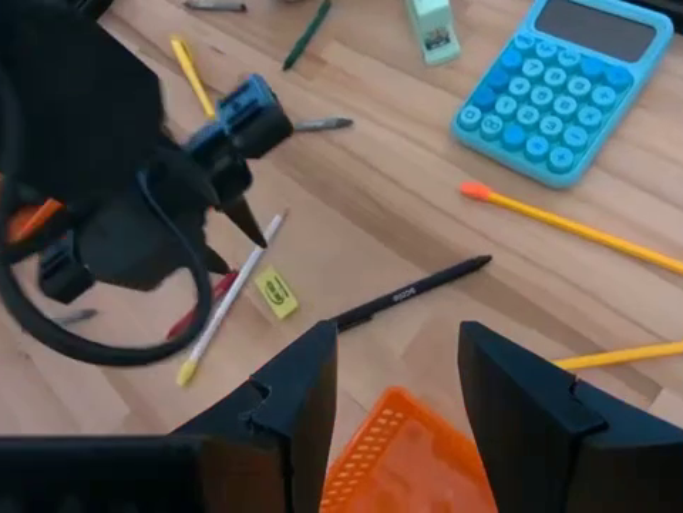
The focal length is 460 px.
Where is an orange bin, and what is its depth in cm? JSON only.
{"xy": [409, 468], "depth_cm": 32.8}
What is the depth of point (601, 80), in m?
0.35
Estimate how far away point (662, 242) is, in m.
0.33
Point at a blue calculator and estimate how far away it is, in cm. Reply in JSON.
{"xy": [548, 104], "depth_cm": 35.4}
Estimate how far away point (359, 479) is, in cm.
32.3
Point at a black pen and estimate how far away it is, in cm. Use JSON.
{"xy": [360, 314], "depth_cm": 36.8}
